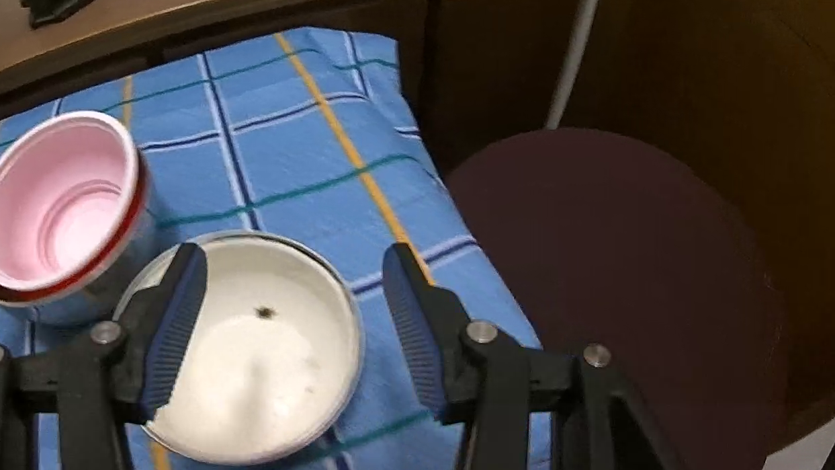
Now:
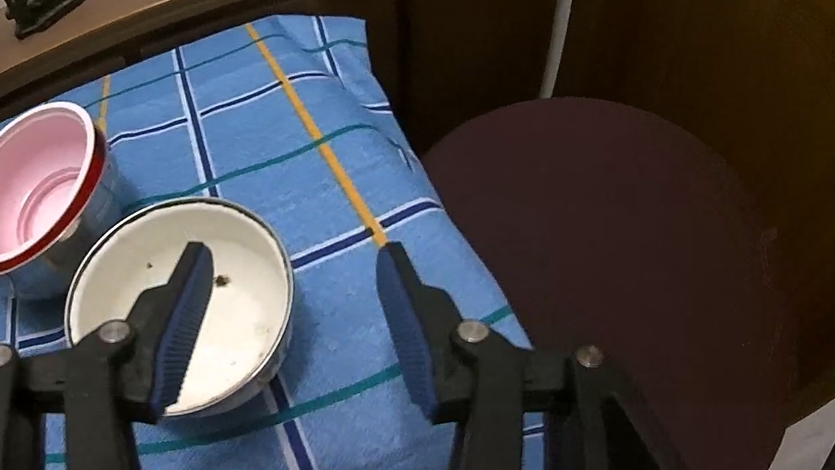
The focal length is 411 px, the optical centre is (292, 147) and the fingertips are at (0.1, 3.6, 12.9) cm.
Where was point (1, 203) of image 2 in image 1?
[21, 213]
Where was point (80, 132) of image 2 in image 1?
[115, 147]
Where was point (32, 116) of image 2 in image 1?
[60, 123]
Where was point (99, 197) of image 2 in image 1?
[139, 222]
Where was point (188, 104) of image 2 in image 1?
[220, 117]
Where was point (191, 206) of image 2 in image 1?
[243, 240]
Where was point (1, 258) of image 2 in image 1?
[30, 285]
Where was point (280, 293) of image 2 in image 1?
[337, 333]
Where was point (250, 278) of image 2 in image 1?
[299, 312]
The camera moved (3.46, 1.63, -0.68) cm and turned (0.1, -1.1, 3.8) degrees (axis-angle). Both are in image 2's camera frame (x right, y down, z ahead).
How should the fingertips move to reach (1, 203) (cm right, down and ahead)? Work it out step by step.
In image 1: (21, 213)
Lens distortion: too large to triangulate
Depth by eye ~ 23.6 cm
Right of the camera ~ -20.6 cm
Down from the camera ~ 4.0 cm
Offset = (right, down, depth) - fingertips = (-20.6, 4.0, 23.6) - (0.1, 3.6, 12.9) = (-20.7, 0.4, 10.7) cm
Between the fingers? no
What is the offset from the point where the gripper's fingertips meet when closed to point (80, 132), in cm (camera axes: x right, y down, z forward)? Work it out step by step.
In image 1: (115, 147)
Lens distortion: too large to triangulate
Depth by eye ~ 24.2 cm
Right of the camera ~ -13.8 cm
Down from the camera ~ -1.0 cm
Offset = (right, down, depth) - fingertips = (-13.8, -1.0, 24.2) - (0.1, 3.6, 12.9) = (-13.9, -4.6, 11.3) cm
Between the fingers? no
